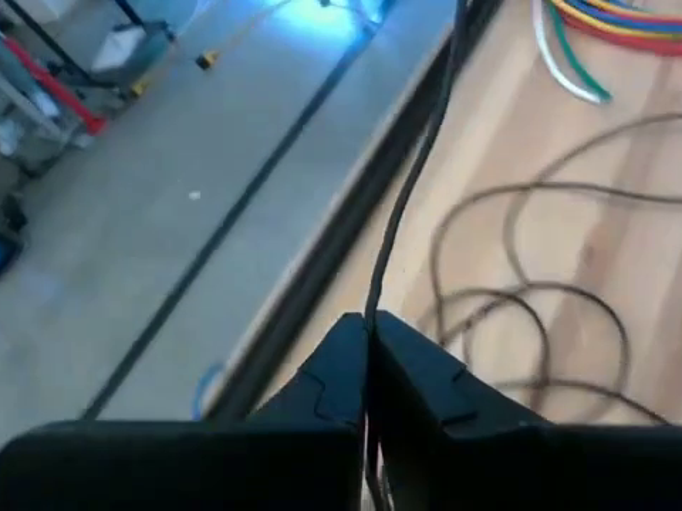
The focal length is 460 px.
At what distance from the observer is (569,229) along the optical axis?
0.278 m

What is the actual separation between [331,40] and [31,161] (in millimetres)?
1952

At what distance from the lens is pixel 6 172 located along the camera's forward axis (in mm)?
2647

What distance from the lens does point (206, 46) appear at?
2631 mm

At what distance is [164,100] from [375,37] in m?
1.224

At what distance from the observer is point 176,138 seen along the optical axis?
2.186 m

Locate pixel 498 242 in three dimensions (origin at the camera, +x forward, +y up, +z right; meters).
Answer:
(0.291, 0.008, 0.097)

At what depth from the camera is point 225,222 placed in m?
1.701

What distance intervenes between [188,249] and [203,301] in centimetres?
27.8

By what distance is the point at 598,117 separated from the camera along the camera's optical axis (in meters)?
0.314

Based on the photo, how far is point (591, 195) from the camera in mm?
285

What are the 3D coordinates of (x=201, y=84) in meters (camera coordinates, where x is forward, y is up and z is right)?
(2.403, 0.908, -0.745)

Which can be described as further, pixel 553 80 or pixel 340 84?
pixel 340 84

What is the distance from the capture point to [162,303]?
62.41 inches

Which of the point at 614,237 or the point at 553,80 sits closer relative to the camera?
the point at 614,237

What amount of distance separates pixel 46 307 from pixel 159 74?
61.64 inches

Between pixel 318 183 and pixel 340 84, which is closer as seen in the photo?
pixel 318 183
